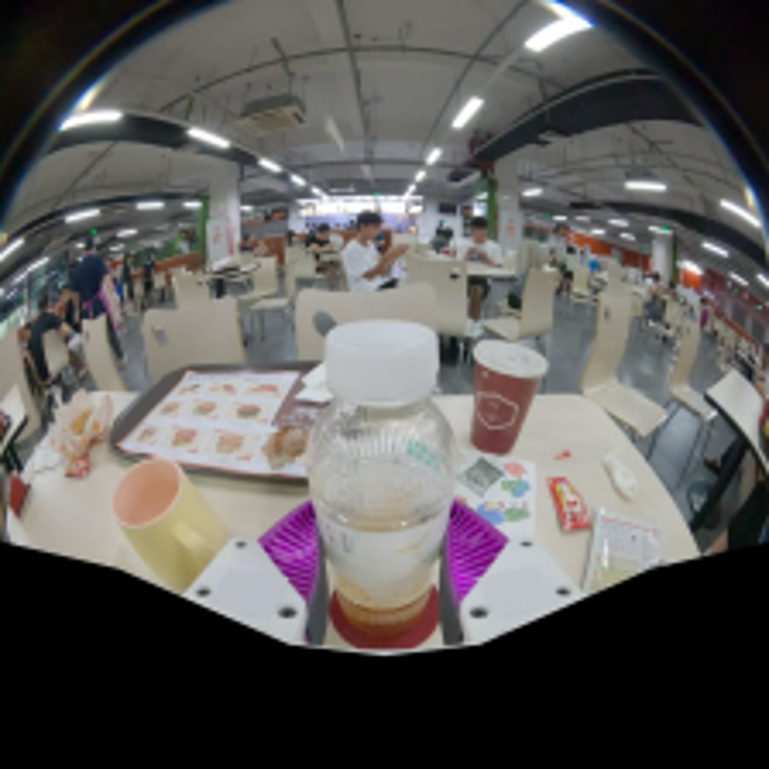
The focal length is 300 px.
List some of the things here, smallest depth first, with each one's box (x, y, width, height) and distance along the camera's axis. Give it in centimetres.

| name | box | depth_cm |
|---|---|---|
| white plastic object | [185, 539, 124, 106] | 6.7 |
| white plastic object | [460, 539, 124, 106] | 6.8 |
| white plastic object | [326, 319, 113, 86] | 7.9 |
| yellow mug | [113, 460, 114, 134] | 15.7 |
| red condiment packet | [546, 477, 44, 55] | 26.7 |
| white plastic object | [604, 453, 35, 48] | 27.2 |
| red paper cup | [470, 340, 79, 117] | 29.9 |
| brown serving tray | [110, 360, 206, 124] | 40.9 |
| beige chair | [295, 285, 141, 75] | 67.9 |
| beige chair | [141, 295, 106, 86] | 68.7 |
| beige chair | [580, 292, 86, 147] | 112.7 |
| beige chair | [405, 257, 62, 100] | 158.0 |
| beige chair | [484, 268, 69, 79] | 166.1 |

